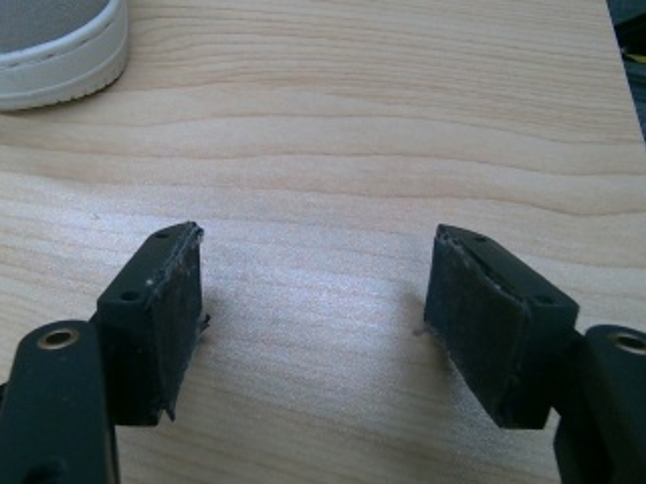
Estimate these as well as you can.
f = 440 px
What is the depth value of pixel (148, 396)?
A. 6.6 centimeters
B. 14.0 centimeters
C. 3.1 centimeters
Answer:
A. 6.6 centimeters
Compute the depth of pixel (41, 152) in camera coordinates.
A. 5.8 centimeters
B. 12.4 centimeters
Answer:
B. 12.4 centimeters
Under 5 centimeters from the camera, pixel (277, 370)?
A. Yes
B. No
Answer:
B. No
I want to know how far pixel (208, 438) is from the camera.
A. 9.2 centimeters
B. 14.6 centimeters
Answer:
A. 9.2 centimeters
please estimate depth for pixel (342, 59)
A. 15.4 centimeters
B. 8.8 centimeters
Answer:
A. 15.4 centimeters
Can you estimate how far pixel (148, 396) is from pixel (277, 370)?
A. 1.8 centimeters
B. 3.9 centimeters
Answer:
B. 3.9 centimeters
